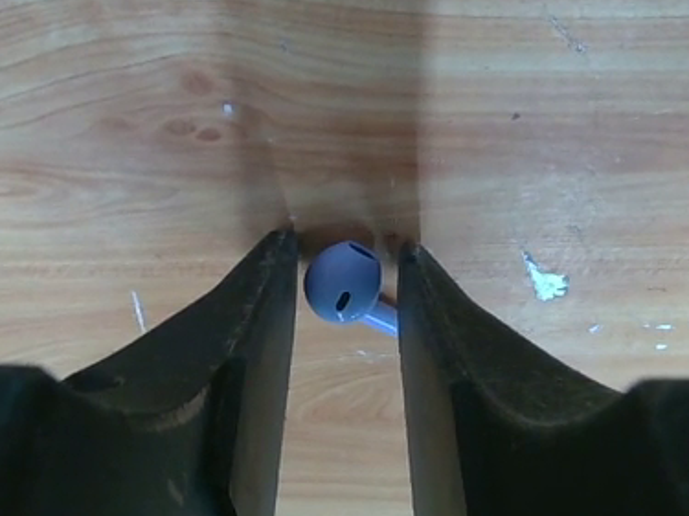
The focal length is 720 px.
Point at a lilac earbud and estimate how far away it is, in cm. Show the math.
Location: (342, 280)
Endpoints: (347, 322), (363, 246)
Span in the image = sqrt((363 - 347)^2 + (322 - 246)^2) = 78 px
Physical span: about 1.7 cm
Distance = focal length * physical span / span in the image = 720 * 1.7 / 78 = 15.7 cm
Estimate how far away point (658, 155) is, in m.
0.129
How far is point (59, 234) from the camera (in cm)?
15.1
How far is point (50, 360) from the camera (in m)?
0.183
